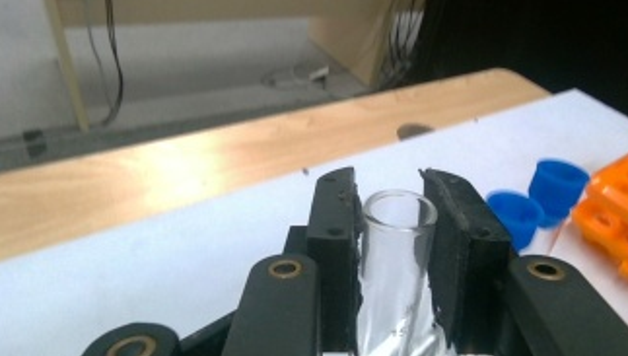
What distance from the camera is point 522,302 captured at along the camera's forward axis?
2.48 inches

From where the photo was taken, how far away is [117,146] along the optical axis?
4.592 ft

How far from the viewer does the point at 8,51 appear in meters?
1.795

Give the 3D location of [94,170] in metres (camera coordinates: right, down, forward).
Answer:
(-0.160, -0.005, 0.322)

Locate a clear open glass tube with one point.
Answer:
(393, 286)

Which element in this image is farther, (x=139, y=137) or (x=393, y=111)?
(x=139, y=137)

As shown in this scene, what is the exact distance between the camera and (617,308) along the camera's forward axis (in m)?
0.249

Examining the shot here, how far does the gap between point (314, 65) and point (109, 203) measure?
1840 millimetres

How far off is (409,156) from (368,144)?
52mm

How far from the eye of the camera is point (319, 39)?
7.097ft

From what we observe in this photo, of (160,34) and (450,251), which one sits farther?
(160,34)

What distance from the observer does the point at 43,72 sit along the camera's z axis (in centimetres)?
169.4

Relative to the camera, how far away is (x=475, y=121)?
0.411 meters

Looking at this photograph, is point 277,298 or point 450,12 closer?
point 277,298

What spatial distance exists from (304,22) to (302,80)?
552mm

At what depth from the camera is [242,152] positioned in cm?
35.8

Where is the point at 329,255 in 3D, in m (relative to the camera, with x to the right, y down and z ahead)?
(0.003, 0.015, 0.079)

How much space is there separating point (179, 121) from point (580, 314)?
62.72 inches
